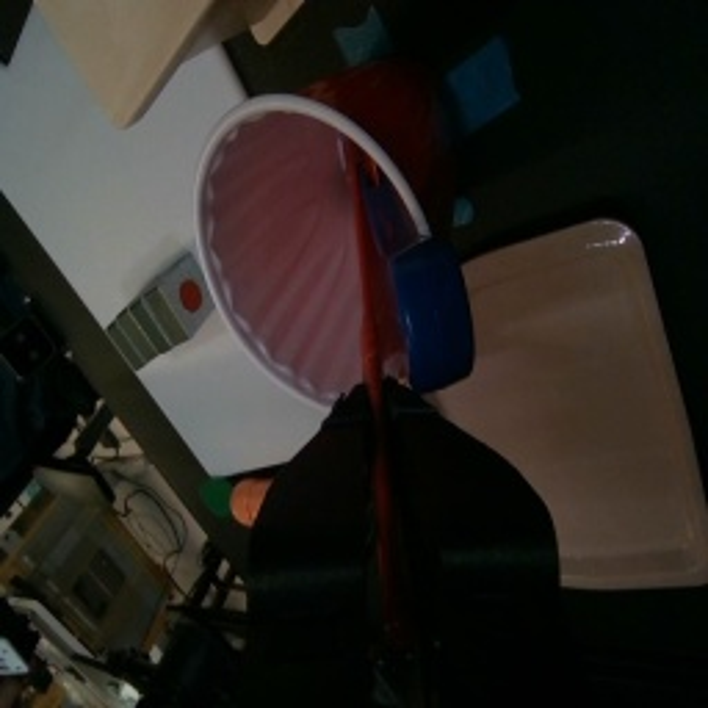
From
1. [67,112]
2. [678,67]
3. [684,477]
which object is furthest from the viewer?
[67,112]

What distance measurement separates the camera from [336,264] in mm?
229

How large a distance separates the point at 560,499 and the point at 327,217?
0.774 feet

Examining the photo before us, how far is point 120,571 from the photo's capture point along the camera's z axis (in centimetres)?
202.7

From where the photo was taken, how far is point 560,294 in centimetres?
24.9

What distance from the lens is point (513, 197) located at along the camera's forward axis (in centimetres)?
23.5

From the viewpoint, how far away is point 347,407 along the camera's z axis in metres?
0.117

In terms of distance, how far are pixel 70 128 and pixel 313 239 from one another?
0.242 m

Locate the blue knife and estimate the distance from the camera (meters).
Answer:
(430, 311), 0.103 meters

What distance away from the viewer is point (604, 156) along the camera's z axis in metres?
0.210

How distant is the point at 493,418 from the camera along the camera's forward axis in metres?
0.311

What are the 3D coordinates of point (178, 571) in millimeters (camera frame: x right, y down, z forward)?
(-932, 846, 2243)

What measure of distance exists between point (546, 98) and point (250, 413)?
322 mm

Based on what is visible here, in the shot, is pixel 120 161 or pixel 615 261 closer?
pixel 615 261

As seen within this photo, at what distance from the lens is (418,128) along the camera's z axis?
0.172 metres

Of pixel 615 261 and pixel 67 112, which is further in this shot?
pixel 67 112

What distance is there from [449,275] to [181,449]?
48.2 cm

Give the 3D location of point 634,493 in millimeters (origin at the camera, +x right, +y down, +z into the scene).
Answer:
(192, 72, 296)
